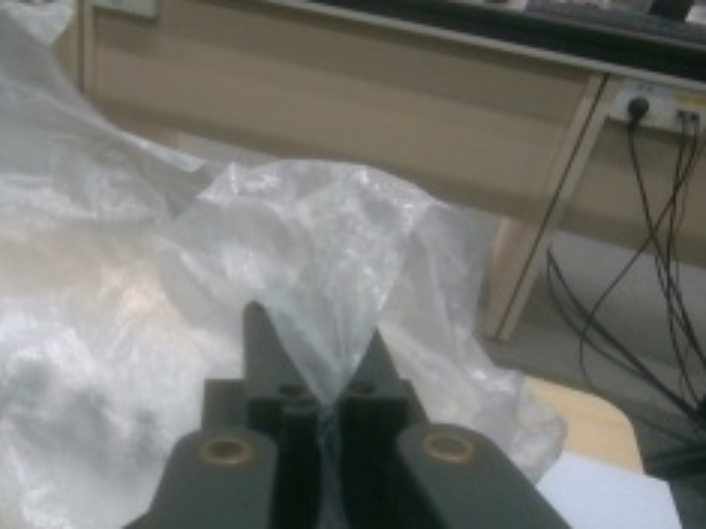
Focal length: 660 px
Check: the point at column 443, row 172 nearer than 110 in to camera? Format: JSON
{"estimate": true}
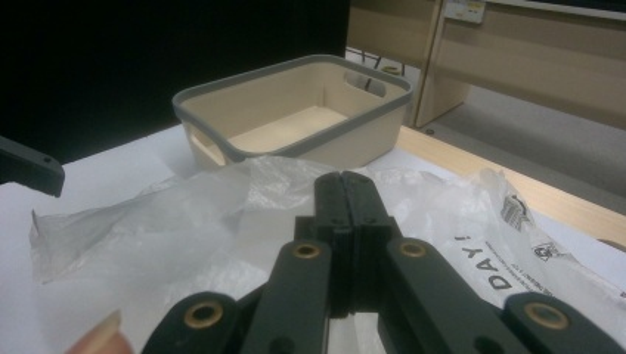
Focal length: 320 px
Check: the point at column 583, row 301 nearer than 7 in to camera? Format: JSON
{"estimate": false}
